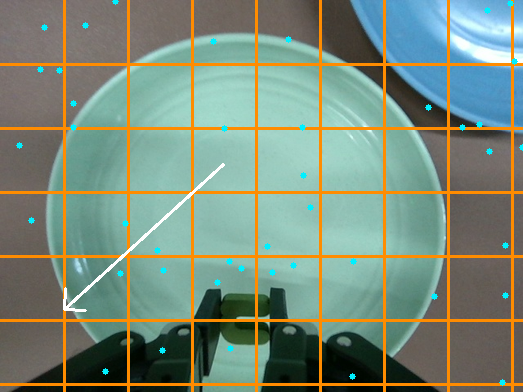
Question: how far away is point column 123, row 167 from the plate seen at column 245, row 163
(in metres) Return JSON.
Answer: {"value_m": 0.067}

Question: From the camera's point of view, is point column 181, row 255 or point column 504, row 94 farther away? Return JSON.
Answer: {"value": "point column 181, row 255"}

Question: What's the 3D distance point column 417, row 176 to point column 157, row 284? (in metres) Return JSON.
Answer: {"value_m": 0.155}

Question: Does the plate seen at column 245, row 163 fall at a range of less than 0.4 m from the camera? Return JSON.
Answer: {"value": true}

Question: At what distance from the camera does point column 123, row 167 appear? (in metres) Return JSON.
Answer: {"value_m": 0.171}

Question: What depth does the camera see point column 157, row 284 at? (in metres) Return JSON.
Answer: {"value_m": 0.189}

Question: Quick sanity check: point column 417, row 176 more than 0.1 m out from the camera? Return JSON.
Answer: {"value": true}

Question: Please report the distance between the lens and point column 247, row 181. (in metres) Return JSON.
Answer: {"value_m": 0.171}

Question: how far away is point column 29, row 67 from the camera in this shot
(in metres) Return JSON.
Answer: {"value_m": 0.169}

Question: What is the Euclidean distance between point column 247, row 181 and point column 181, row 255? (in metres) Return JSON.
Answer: {"value_m": 0.059}

